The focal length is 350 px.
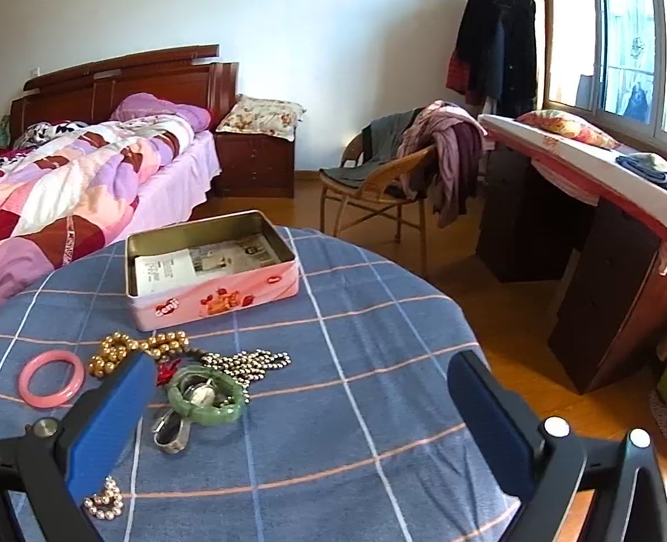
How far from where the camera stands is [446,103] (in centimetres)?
120.3

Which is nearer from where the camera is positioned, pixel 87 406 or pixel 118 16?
pixel 87 406

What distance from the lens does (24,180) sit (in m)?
0.79

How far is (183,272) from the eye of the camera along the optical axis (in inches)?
16.99

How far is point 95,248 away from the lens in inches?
28.19

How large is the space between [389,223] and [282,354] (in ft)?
5.79

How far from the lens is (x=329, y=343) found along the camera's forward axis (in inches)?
13.90

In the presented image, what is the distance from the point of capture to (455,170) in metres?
1.16

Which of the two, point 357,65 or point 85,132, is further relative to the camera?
point 357,65

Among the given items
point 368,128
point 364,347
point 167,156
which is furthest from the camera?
point 368,128

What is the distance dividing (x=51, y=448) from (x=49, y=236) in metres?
0.79

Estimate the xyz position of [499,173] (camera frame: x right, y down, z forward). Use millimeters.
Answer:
(807, -454, 1510)

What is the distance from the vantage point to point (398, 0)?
2009 mm

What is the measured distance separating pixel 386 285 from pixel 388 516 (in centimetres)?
28.5

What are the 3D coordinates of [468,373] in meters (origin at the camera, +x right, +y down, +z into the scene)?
(0.040, 0.030, 0.095)

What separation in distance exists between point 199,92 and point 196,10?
2.309ft

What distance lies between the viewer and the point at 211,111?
2056 mm

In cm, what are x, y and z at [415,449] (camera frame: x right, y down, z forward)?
(6.6, 13.7, 24.2)

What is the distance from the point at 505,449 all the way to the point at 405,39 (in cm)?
280.1

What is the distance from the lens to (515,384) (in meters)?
1.07

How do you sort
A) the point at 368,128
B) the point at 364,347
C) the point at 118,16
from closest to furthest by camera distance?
1. the point at 364,347
2. the point at 368,128
3. the point at 118,16

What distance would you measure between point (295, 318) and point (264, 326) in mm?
35

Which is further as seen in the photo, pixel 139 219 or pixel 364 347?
pixel 139 219
